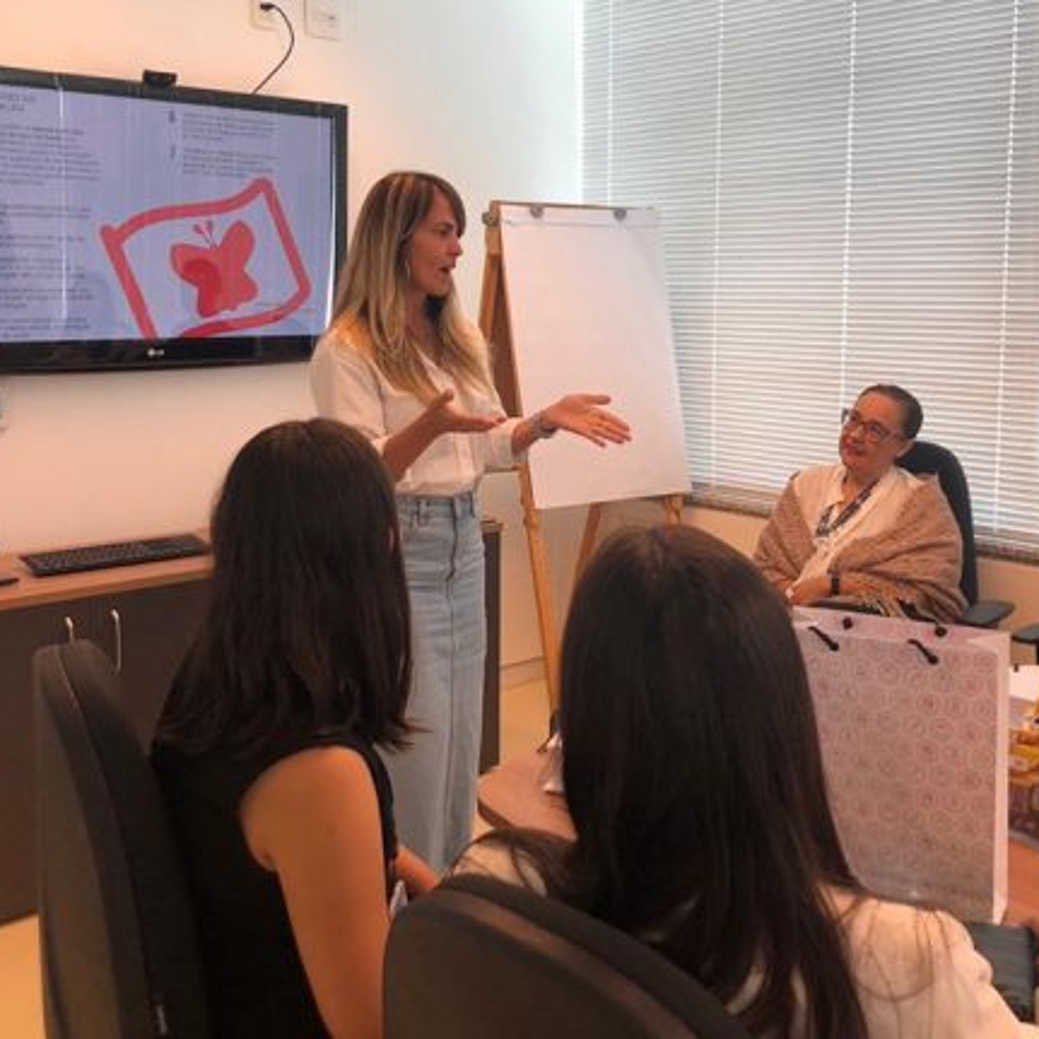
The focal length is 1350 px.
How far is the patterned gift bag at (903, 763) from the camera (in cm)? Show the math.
Opposite edges: (905, 619), (905, 903)
Actual span ≈ 30.1 cm
Span in pixels = 903 - 619 = 284 px
Depth = focal length * actual span / span in pixels = 1350 * 30.1 / 284 = 143.1 cm
